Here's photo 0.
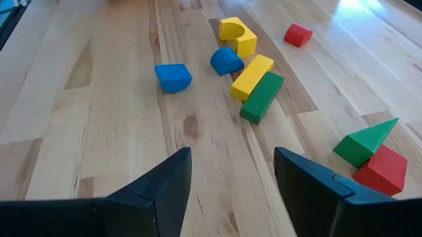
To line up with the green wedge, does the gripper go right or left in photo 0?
right
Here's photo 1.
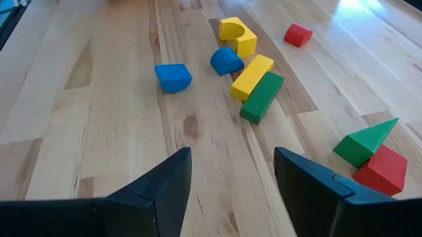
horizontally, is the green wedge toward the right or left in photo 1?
right
